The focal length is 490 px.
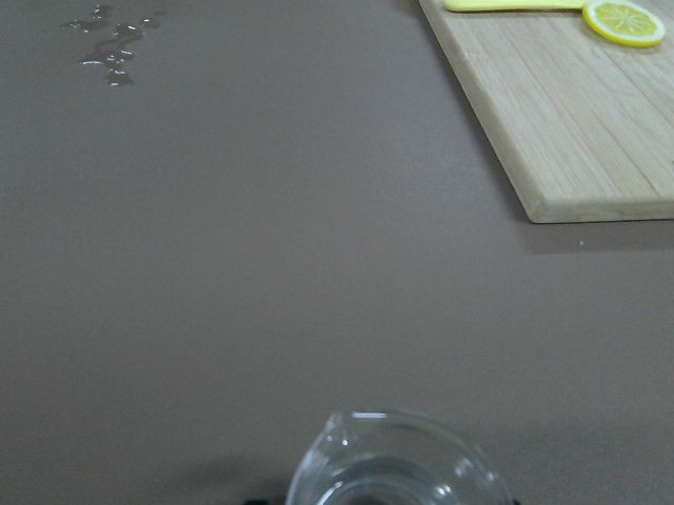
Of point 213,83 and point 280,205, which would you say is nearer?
point 280,205

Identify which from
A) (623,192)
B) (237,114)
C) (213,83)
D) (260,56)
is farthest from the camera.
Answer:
(260,56)

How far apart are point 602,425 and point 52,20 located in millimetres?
434

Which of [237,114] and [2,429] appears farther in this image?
[237,114]

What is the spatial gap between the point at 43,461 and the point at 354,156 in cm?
20.4

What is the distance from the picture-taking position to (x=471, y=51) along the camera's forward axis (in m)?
0.338

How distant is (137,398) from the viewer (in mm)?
180

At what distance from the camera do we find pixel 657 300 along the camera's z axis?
0.226 meters

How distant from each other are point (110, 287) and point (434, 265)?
14.6 centimetres

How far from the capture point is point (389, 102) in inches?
12.60

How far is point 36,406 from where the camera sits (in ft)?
0.573

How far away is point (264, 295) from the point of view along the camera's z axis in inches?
8.40

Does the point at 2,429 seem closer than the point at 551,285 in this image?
Yes

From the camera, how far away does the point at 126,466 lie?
164 mm

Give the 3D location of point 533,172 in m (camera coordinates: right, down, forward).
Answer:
(0.102, -0.041, 0.255)

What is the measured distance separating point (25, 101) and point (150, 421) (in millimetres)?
229

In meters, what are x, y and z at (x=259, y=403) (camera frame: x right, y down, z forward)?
(-0.029, 0.057, 0.181)

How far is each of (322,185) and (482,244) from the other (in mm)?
89

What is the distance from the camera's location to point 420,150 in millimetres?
288

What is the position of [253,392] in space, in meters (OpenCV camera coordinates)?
(-0.032, 0.054, 0.184)

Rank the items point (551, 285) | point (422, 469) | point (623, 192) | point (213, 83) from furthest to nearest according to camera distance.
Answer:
point (213, 83), point (623, 192), point (551, 285), point (422, 469)

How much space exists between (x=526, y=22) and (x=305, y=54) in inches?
6.77

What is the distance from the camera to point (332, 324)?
20.6 cm
